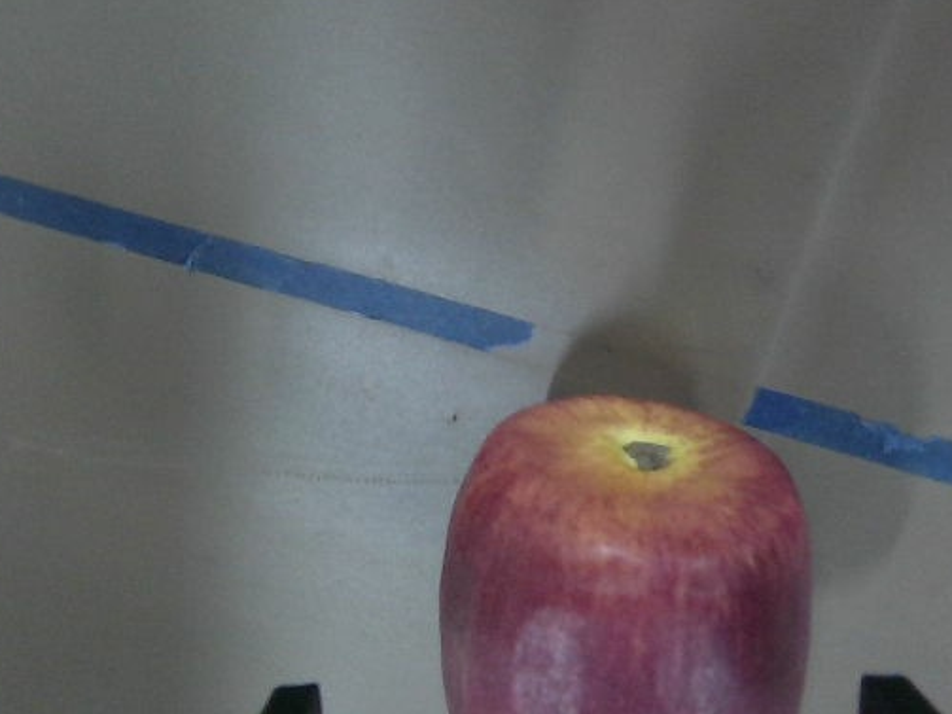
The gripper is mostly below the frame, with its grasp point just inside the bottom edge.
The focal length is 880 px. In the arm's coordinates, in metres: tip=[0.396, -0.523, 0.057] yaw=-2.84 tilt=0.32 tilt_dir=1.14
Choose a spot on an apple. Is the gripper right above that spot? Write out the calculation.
Apple: at (627, 612)
Spot straight below the gripper: (585, 699)
Offset right in the image ≈ 0.008 m
Offset up in the image ≈ 0.026 m
Image right, in the arm's axes = (cos(yaw), sin(yaw)) = (cos(-2.84), sin(-2.84)) = (-0.955, -0.297)
Image up, in the arm's axes = (-sin(yaw), cos(yaw)) = (0.297, -0.955)
Move = offset right × image right + offset up × image up = 0.008 × (-0.955, -0.297) + 0.026 × (0.297, -0.955) = (0.000, -0.027) m
Goal = tip + move = (0.396, -0.523) + (0.000, -0.027) = (0.396, -0.550) m
Length of the move = √(0.000² + (-0.027)²) = 0.027 m
Lined up (within 0.02 m)? 0.027 ≥ 0.02, so no
